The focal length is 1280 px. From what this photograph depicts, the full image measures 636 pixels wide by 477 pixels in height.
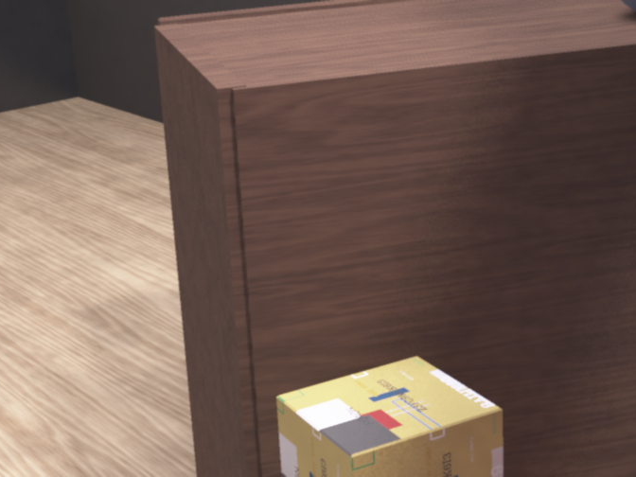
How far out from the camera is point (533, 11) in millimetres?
748

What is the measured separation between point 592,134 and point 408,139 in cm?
9.9

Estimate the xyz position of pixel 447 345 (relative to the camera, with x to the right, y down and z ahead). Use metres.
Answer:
(0.067, 0.056, 0.666)

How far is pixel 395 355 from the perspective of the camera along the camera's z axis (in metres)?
0.66

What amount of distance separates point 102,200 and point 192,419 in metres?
0.77

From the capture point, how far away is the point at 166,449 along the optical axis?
965mm

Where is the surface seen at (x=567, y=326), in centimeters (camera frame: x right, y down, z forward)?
(13.2, 4.7, 68.2)

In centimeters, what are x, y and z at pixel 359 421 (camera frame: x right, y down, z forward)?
(1.8, 8.0, 55.8)

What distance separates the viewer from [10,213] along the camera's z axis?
5.097 feet

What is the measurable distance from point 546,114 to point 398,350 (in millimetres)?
141

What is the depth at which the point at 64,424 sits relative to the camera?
3.318ft

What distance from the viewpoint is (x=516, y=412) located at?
27.16 inches

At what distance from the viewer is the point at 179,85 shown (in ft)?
2.32

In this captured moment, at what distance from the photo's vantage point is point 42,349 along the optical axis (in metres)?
1.15

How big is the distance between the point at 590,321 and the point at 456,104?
146 mm

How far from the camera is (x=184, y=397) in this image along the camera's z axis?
1.05 meters

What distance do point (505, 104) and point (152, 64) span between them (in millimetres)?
1356
